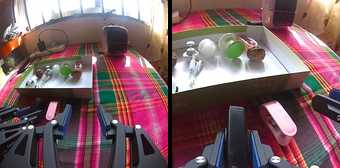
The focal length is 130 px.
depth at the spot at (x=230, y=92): 5.2 inches
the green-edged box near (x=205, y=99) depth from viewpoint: 4.9 inches
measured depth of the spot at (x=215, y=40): 9.1 inches
